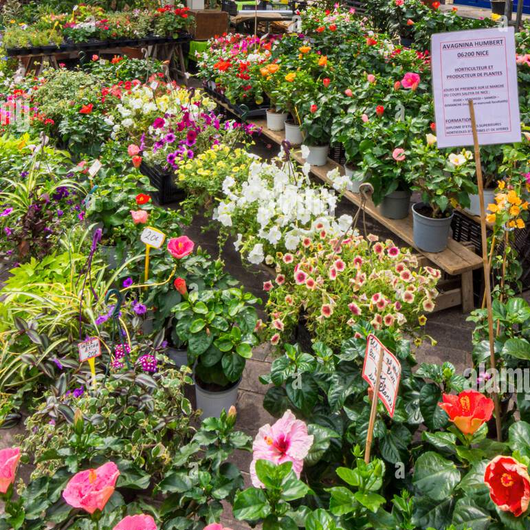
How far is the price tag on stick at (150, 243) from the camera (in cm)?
265.0
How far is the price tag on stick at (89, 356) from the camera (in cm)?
230.5
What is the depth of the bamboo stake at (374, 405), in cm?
155.2
